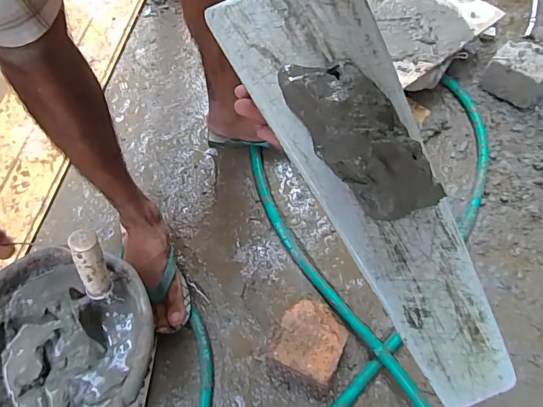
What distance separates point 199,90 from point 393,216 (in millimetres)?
760

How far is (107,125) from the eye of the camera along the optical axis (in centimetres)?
56.3

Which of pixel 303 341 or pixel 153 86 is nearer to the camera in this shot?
pixel 303 341

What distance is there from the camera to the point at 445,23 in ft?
3.073

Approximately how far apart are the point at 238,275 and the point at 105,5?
0.795 m

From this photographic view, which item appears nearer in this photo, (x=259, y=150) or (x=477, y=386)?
(x=477, y=386)

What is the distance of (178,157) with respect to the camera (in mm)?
841

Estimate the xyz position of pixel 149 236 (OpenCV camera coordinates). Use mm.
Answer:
(-199, 54, 665)

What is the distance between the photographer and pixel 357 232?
0.258 meters

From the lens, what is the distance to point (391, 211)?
25.1cm

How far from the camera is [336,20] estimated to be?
282 millimetres

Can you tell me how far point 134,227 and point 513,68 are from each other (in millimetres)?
814

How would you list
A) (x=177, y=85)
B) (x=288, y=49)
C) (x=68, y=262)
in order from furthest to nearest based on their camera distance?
(x=177, y=85) > (x=68, y=262) > (x=288, y=49)

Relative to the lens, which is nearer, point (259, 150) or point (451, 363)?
point (451, 363)

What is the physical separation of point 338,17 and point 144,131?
2.219 feet

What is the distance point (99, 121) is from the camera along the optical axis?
0.536m

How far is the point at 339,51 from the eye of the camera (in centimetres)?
27.6

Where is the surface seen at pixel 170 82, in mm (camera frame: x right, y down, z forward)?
(-232, -278, 943)

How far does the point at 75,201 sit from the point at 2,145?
0.228 meters

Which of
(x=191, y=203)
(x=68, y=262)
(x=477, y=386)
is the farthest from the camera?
(x=191, y=203)

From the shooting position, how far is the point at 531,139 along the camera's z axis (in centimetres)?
86.4

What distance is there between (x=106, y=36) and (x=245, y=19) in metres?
0.860

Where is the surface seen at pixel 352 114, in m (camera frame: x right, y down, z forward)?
(0.046, -0.052, 0.242)
